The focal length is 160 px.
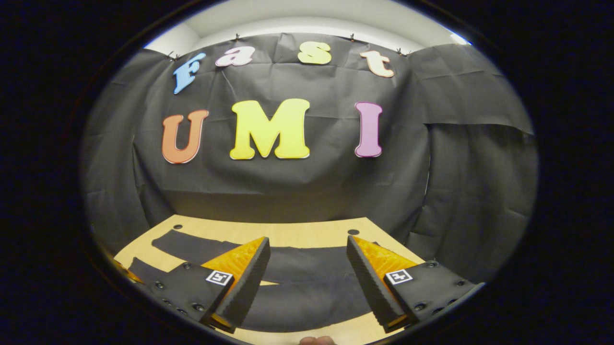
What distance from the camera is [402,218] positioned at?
0.764 metres

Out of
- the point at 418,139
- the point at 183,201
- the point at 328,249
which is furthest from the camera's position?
the point at 418,139

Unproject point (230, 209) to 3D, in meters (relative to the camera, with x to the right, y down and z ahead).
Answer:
(-0.384, 0.182, 0.675)

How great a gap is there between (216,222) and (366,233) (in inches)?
29.30

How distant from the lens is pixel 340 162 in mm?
678

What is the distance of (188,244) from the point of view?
0.419 meters

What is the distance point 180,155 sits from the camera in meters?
0.579

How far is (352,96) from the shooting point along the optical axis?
671mm

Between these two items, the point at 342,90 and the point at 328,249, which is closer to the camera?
the point at 328,249

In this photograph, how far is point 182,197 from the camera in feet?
2.009

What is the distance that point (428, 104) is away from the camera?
25.27 inches

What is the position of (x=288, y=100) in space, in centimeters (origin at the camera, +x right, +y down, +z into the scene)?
(-8.9, -39.9, 62.8)

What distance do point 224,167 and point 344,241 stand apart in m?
0.630

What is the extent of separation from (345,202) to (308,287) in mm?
531

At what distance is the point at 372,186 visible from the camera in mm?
759

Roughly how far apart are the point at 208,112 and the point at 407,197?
3.922 feet

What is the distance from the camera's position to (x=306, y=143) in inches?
25.82

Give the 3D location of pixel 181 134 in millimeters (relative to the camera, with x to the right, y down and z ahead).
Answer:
(-659, -251, 570)

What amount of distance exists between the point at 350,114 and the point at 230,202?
2.473 ft

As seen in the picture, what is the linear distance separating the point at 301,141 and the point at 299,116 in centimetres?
13.6

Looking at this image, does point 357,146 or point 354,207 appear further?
point 354,207

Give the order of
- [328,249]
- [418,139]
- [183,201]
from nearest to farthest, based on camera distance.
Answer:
[328,249] < [183,201] < [418,139]
